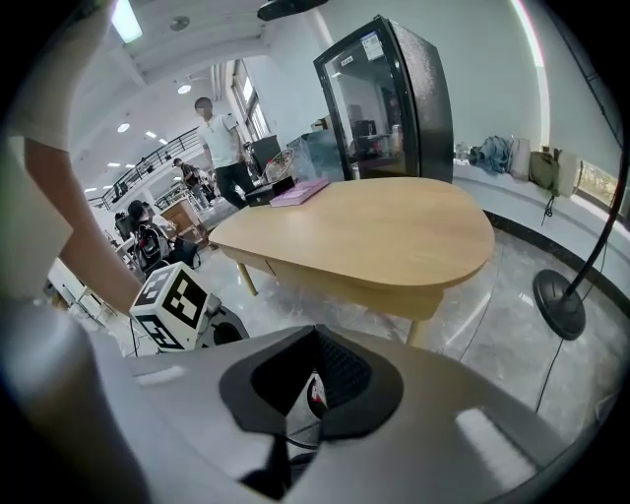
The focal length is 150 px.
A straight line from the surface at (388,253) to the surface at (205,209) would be 442.6 cm long.
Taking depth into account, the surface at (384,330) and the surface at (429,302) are 41.9 cm apart.
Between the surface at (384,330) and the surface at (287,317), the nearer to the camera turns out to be the surface at (384,330).
